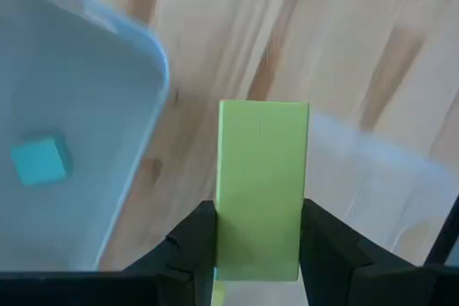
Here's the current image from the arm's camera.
- If something struck the teal block seen at (40, 157) on its left as seen in the photo, would the teal block seen at (40, 157) move toward the middle or the edge of the frame?
= the middle
- If the robot turns its camera a little to the right, does the teal block seen at (40, 157) move toward the middle of the view?
= no
